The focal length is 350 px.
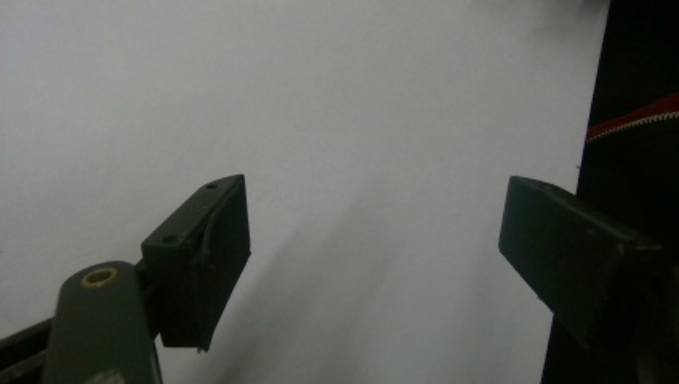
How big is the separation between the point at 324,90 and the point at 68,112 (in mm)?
118

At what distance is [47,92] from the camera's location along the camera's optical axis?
0.509 feet

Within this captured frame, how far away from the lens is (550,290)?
0.267ft

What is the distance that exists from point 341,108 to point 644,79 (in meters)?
0.23

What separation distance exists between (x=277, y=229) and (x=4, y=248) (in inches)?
3.78

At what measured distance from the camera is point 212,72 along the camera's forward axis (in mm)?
177

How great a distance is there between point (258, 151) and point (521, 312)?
13.3 cm

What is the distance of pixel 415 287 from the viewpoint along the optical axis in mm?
141

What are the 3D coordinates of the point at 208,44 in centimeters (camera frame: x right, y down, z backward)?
(-7.0, -8.0, -18.6)

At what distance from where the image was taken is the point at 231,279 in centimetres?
8.5

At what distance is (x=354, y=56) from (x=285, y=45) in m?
0.04

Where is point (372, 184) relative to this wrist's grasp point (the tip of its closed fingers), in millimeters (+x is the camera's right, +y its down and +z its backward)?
(5, -5, -50)

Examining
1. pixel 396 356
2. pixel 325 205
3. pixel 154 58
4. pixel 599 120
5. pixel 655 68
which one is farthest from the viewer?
pixel 655 68

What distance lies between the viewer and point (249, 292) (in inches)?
5.10

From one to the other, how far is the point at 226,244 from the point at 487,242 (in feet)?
0.39

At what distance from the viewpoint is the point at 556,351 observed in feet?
0.46

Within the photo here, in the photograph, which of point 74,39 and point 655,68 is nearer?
point 74,39

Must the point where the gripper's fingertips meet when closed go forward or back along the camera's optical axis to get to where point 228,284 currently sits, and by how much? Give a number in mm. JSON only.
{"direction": "back", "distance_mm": 28}

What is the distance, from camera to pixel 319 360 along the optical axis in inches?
4.83

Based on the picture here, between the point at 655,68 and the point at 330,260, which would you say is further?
the point at 655,68

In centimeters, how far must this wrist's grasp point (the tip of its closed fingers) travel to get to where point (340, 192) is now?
4.6

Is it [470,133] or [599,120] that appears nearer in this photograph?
[470,133]

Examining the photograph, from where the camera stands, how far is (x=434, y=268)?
0.480 feet

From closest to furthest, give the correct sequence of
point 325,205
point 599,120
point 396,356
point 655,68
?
1. point 396,356
2. point 325,205
3. point 599,120
4. point 655,68

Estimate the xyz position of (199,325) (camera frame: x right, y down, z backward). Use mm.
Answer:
(-28, 27, -70)

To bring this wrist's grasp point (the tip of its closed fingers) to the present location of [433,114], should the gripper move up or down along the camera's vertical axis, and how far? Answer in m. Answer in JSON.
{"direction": "up", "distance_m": 0.045}

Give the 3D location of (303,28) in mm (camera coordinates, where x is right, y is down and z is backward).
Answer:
(-22, -98, -206)
